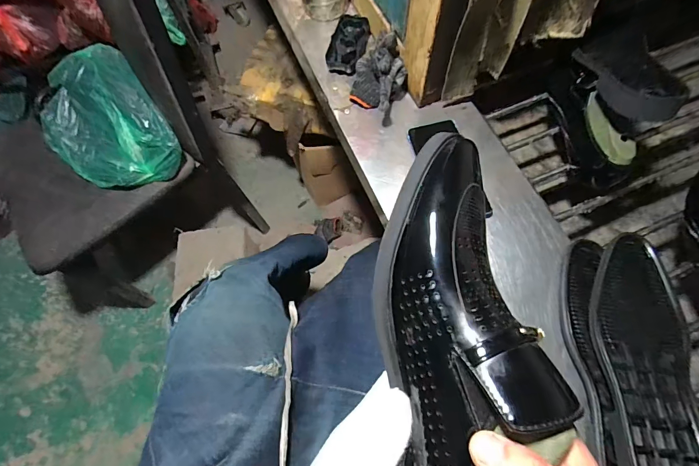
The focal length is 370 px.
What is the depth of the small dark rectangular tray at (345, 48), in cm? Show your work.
Opposite edges: (358, 15), (338, 74)
True span ≈ 10.3 cm
Apparent span = √((358 - 338)² + (74 - 15)²) = 62 px
Distance = focal length · true span / apparent span = 370 · 10.3 / 62 = 61.5 cm
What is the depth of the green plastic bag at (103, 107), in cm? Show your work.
Opposite edges: (76, 51), (164, 181)
True span ≈ 34.4 cm
Apparent span = √((164 - 76)² + (181 - 51)²) = 157 px
Distance = focal length · true span / apparent span = 370 · 34.4 / 157 = 81.1 cm
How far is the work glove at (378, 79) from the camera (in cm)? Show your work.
Opposite edges: (393, 31), (385, 126)
True span ≈ 14.3 cm
Apparent span = √((393 - 385)² + (126 - 31)²) = 95 px
Distance = focal length · true span / apparent span = 370 · 14.3 / 95 = 55.7 cm
